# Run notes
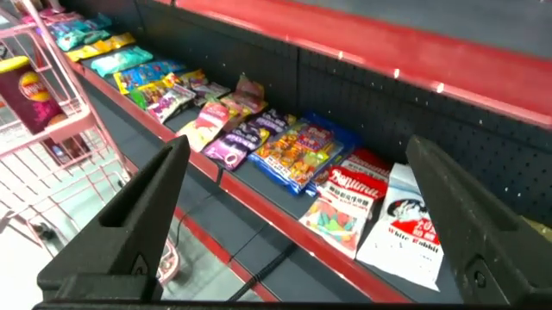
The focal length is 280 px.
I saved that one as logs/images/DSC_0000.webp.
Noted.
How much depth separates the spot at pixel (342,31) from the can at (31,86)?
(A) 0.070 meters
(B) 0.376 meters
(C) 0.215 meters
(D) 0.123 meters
C
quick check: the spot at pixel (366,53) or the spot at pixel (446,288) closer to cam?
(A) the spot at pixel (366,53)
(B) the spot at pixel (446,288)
A
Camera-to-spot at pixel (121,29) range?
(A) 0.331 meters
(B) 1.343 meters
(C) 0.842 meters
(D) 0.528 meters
B
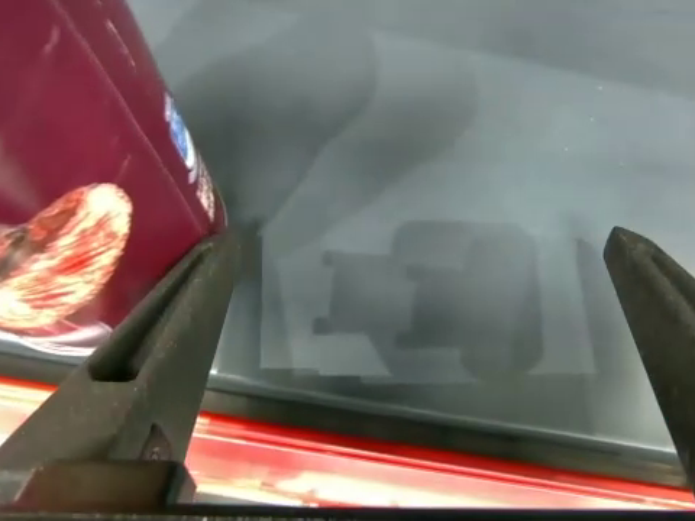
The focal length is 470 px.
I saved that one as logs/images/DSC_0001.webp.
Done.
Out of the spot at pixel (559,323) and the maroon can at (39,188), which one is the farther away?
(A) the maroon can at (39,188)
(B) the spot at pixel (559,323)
B
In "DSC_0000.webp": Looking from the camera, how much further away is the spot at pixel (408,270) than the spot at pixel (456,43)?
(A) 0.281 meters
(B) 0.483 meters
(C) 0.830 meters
A
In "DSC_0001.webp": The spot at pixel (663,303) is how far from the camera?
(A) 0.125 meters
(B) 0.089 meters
B
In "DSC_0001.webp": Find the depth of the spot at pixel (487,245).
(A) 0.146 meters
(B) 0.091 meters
A
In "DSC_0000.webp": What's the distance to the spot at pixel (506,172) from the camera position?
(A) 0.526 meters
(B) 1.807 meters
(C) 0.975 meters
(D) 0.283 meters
A
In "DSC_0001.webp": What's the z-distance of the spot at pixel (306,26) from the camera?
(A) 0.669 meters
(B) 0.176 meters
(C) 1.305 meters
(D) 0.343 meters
B
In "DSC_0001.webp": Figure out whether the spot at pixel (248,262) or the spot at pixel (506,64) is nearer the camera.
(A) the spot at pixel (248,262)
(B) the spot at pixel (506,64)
A
